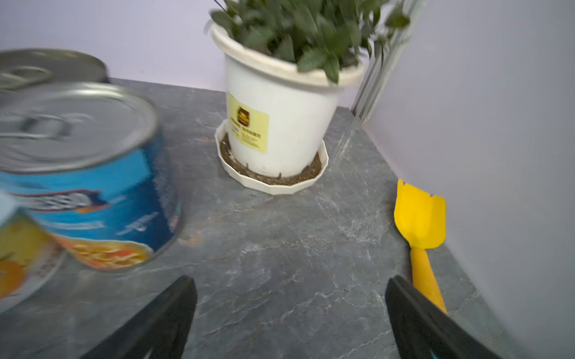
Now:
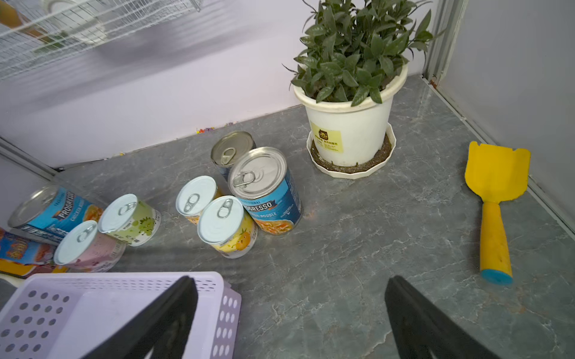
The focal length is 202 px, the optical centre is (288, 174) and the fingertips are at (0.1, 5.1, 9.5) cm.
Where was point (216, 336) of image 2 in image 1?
out of view
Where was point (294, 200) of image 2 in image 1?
[162, 206]
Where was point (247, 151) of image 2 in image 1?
[79, 83]
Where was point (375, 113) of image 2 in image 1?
[319, 105]
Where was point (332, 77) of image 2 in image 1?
[279, 15]
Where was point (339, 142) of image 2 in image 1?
[263, 135]
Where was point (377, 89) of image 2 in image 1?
[337, 60]
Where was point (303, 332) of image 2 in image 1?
out of view
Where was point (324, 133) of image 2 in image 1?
[245, 115]
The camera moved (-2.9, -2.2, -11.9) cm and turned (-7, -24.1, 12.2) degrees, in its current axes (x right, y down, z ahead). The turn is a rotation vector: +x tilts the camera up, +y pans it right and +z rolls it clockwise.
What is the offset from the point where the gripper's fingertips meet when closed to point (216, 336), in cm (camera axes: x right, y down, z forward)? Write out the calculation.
Same point in image 1: out of view, so can't triangulate
Depth ≈ 22.5 cm
Right of the camera ≈ -8.1 cm
Down from the camera ≈ 16.9 cm
Offset = (right, down, depth) - fingertips = (-8.1, 16.9, 22.5) - (0.1, 5.1, 9.5) = (-8.2, 11.8, 13.0) cm
If I closed now, would that point be between the fingertips? no
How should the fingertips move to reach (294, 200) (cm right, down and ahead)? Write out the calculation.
Same point in image 1: (162, 206)
Lens distortion: small
Corrected for the turn = (162, 206) rotated by (7, 24.1, -12.2) degrees = (266, 192)
Parallax in x = 266 - 294 = -28 px
Pixels from centre = 266 - 288 = -22 px
Depth = (focal length * move right - pixels from centre * move ahead) / parallax = (202 * (-2.9) - (-22) * (-11.9)) / (-28) = (-585.8 - 261.8) / (-28) = -847.6 / (-28) = 30.3 cm
Right of the camera ≈ 0.9 cm
Down from the camera ≈ 3.6 cm
Offset = (right, down, depth) - fingertips = (0.9, 3.6, 30.3) - (0.1, 5.1, 9.5) = (0.8, -1.5, 20.8) cm
If I closed now, would that point be between the fingertips? no
